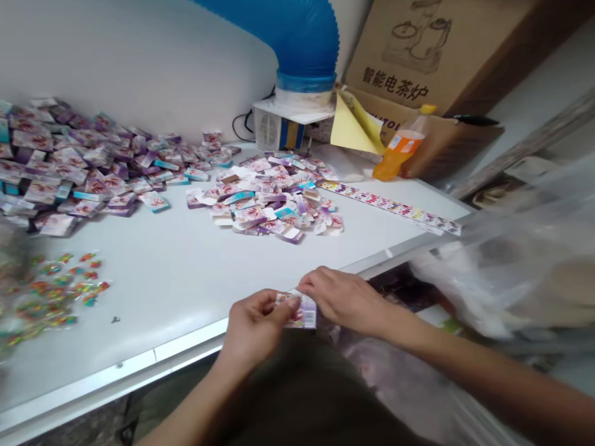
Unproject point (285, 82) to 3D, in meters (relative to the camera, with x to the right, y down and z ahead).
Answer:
(-0.032, -0.453, 0.536)

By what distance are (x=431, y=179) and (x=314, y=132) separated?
0.506m

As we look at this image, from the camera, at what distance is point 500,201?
0.582m

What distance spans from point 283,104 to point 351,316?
2.146 feet

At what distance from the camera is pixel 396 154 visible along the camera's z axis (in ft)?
2.030

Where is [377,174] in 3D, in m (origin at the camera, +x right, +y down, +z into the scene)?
(0.242, -0.198, 0.702)

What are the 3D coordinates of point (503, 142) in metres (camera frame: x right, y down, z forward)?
(0.605, -0.315, 0.701)

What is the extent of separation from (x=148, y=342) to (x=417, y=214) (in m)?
0.661

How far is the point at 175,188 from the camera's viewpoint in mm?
566

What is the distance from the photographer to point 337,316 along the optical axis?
0.253 metres

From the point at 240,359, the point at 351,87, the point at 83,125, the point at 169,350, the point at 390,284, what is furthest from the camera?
the point at 390,284

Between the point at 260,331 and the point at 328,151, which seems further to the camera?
the point at 328,151

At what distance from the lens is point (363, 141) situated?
0.681 metres

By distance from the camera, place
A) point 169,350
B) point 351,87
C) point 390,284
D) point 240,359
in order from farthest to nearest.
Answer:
point 390,284
point 351,87
point 169,350
point 240,359

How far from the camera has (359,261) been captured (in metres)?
0.476

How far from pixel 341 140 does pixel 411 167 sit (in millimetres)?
255

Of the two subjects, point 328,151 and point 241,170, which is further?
point 328,151

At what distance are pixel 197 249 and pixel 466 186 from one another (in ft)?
2.436

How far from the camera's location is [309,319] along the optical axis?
11.42 inches

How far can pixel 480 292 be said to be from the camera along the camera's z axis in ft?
1.316

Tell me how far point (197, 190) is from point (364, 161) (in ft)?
1.886

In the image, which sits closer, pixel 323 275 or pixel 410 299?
pixel 323 275

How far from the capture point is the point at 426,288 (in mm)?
1009
